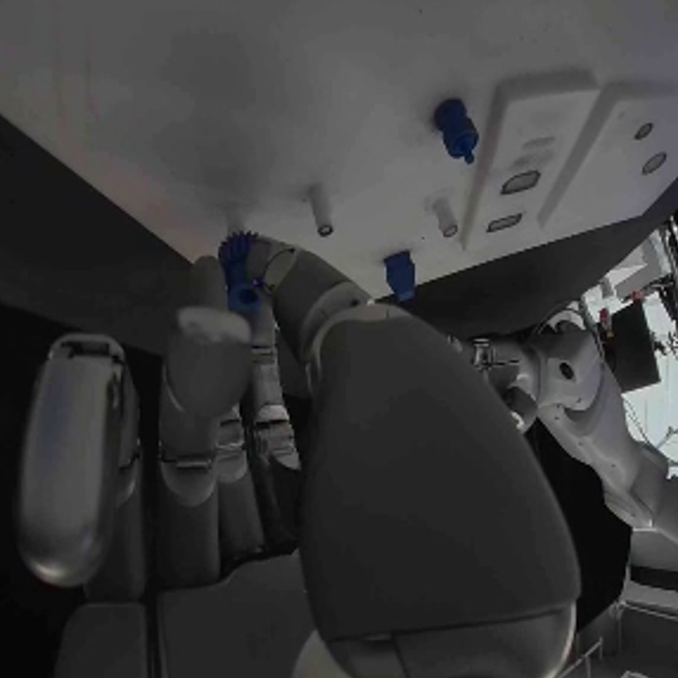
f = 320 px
Prompt: In this image, which is closer: pixel (224, 103) or pixel (463, 224)?
Response: pixel (224, 103)

Prompt: How much distance separates the camera from pixel (468, 43)? I need it in centimetres.
Response: 9

Prompt: what depth is pixel (141, 138) at
I need it in centimetres.
Response: 9

Prompt: ok so pixel (119, 141) and pixel (266, 148), which one is further away from the camera in this shot
Response: pixel (266, 148)

